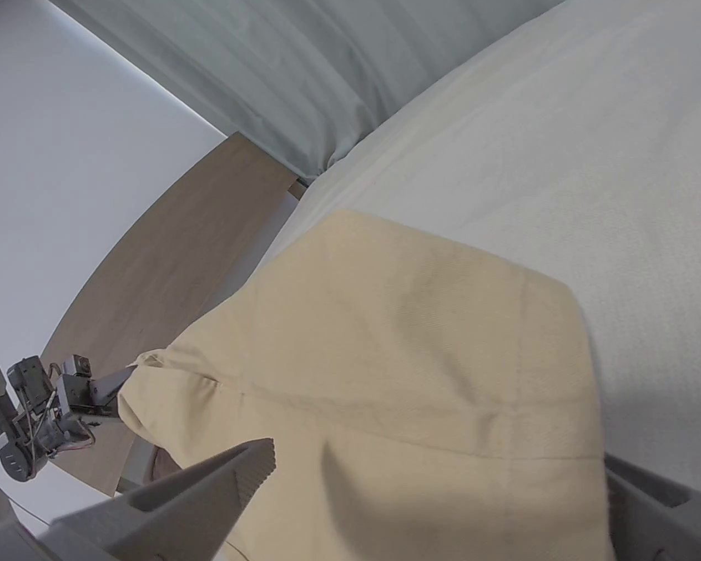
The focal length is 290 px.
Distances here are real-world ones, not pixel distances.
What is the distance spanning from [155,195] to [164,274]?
1.306 feet

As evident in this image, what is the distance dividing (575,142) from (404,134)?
0.502 m

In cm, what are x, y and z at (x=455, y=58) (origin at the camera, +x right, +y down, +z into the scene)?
(33.1, -78.5, 82.2)

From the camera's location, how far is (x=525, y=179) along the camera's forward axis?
177 millimetres

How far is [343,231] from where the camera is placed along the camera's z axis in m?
0.133

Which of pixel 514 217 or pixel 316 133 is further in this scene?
pixel 316 133

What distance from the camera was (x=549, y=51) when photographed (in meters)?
0.302

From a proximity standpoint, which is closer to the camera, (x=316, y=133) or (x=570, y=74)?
(x=570, y=74)

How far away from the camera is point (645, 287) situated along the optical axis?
3.02 inches

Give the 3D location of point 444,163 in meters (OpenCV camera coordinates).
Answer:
(0.107, -0.140, 0.316)

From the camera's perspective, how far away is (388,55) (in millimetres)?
900

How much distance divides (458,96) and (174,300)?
1034 mm

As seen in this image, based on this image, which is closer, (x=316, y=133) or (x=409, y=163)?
(x=409, y=163)

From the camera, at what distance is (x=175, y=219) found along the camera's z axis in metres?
1.050

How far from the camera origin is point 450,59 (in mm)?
833

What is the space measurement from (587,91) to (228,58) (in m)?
1.405

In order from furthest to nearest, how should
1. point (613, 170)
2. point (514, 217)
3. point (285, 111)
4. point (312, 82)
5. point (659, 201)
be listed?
point (285, 111)
point (312, 82)
point (514, 217)
point (613, 170)
point (659, 201)

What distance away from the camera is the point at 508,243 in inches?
6.20

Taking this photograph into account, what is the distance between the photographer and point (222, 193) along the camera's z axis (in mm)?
1194

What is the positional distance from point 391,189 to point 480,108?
0.174m

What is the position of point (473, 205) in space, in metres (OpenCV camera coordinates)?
(0.096, -0.061, 0.213)

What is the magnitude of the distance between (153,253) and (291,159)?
0.759m

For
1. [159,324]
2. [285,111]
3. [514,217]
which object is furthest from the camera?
[285,111]
